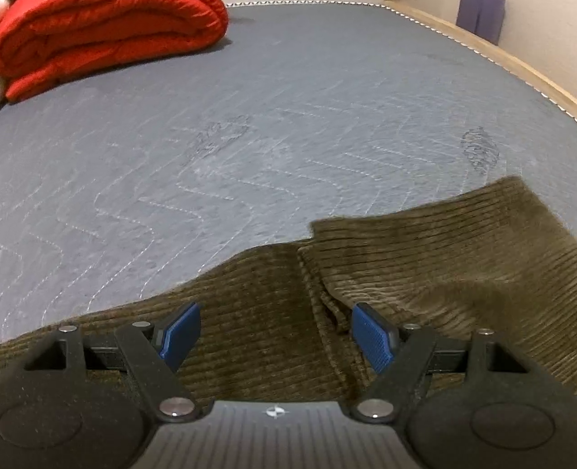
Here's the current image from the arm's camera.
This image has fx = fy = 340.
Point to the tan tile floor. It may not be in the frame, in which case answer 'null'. null
Point to the grey bed, then give the depth in metres. It may not be in the frame, in which case answer 'null'. (242, 129), 0.51 m
Point to the red folded quilt. It may not be in the frame, in which case answer 'null'. (107, 25)
